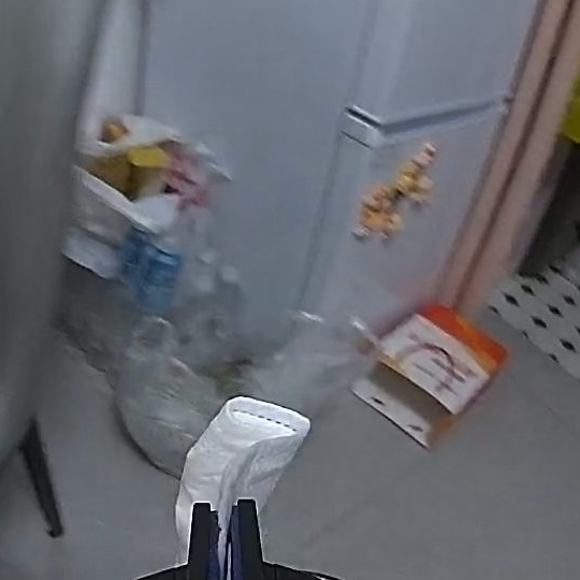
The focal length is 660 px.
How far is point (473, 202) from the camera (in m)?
1.207
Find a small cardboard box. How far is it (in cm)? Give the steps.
Pixel: (434, 367)
Edges: (385, 337), (471, 402)
Apparent span = sqrt((471 - 385)**2 + (402 - 337)**2) = 108 px
True span ~ 20.6 cm
Distance = focal length * true span / apparent span = 660 * 20.6 / 108 = 125.9 cm
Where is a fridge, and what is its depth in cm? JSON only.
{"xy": [338, 13], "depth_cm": 80.4}
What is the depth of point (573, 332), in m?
1.545
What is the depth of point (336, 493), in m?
1.107
